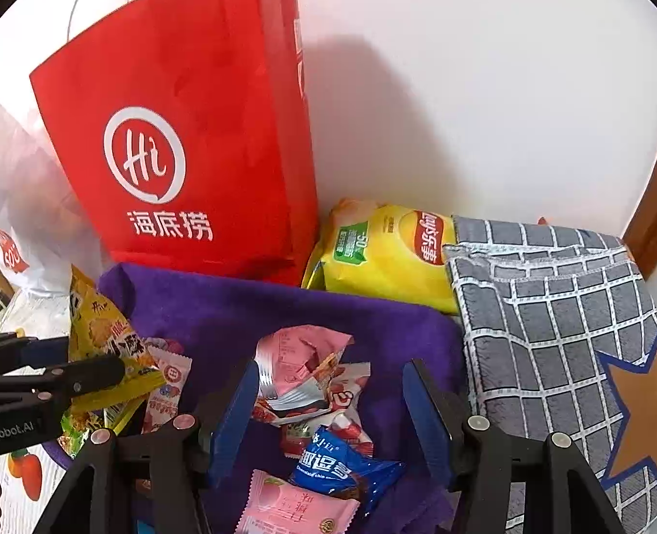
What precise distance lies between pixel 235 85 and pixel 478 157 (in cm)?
25.0

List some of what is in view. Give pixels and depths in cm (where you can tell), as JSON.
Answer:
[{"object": "cloth", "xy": [238, 306], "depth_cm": 25.6}, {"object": "blue packet", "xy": [339, 471], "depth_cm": 14.7}, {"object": "crumpled pink packet", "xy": [301, 364], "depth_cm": 15.2}, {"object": "flat pink packet", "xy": [296, 520], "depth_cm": 12.4}, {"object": "star", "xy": [648, 418]}, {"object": "yellow chip bag", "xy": [383, 248], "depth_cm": 25.9}]

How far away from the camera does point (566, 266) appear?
0.732ft

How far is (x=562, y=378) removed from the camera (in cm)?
17.8

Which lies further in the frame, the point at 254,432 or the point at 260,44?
the point at 254,432

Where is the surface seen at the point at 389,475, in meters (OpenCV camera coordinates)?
(0.037, 0.127, 0.147)

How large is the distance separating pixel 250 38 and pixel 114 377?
0.647ft

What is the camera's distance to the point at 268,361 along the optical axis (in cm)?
15.1

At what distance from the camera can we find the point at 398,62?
223 millimetres

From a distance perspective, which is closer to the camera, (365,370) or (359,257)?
(365,370)

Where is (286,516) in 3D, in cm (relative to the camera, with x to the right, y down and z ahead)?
(-2.5, 14.2, 12.6)

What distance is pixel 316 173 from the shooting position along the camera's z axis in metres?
0.311

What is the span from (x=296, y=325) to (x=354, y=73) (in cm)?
23.5

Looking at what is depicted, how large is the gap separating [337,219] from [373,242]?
0.044m

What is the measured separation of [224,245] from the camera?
23.1cm

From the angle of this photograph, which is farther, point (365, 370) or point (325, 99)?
point (325, 99)

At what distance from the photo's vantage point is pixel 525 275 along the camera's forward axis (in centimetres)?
22.8

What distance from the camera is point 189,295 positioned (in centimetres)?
26.4
